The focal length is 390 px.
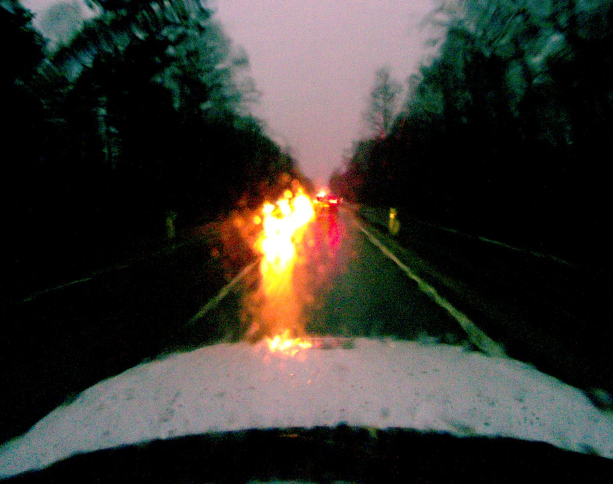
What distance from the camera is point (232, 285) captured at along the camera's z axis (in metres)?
6.81

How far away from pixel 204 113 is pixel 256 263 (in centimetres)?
2735

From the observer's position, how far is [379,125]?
172ft

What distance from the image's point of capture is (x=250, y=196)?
61.7m

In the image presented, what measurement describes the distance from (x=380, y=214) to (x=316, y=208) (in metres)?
10.1

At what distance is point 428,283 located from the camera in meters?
6.71

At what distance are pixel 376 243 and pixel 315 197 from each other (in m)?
13.2

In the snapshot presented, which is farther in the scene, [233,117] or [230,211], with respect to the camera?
[230,211]

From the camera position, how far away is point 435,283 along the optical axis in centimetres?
675

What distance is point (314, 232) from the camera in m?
25.3

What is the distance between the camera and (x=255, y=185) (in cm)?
6148

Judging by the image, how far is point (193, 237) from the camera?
16.4m

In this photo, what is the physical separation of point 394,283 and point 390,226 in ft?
29.2

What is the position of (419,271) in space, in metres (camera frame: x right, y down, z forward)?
(2.19, 0.56, 7.57)

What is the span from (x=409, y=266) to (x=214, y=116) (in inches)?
1096

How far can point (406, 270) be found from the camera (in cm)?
799

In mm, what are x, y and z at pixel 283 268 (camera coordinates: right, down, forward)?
(-465, 515, 8035)

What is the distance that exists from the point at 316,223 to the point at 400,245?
545 inches

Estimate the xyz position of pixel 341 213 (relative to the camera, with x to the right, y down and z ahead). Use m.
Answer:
(2.29, -1.86, 25.02)
